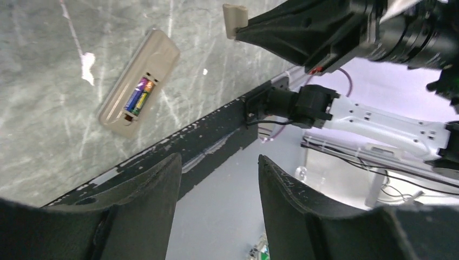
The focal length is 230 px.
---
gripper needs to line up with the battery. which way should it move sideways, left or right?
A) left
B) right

A

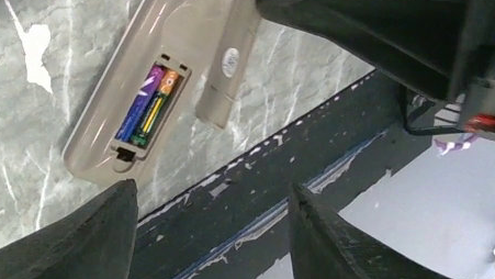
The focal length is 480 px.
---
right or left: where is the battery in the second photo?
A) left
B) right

A

